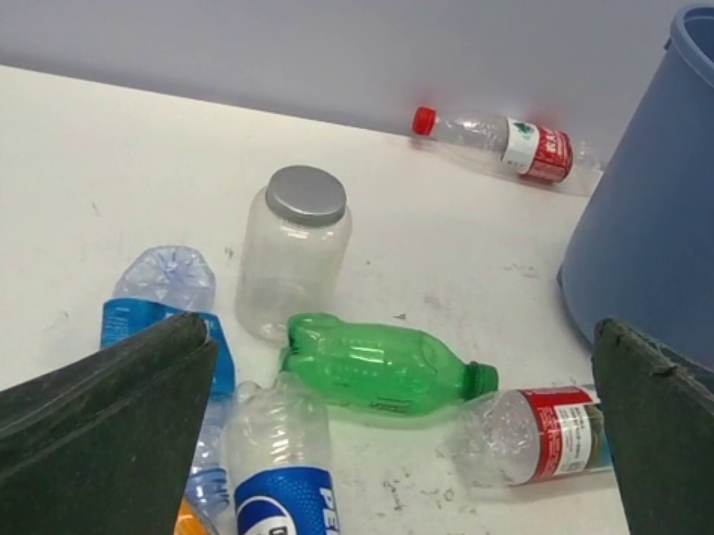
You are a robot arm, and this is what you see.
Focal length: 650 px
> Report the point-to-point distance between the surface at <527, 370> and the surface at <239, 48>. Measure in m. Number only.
0.433
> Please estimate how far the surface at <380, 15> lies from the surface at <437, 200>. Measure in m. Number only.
0.198
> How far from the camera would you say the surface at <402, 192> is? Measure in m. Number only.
0.680
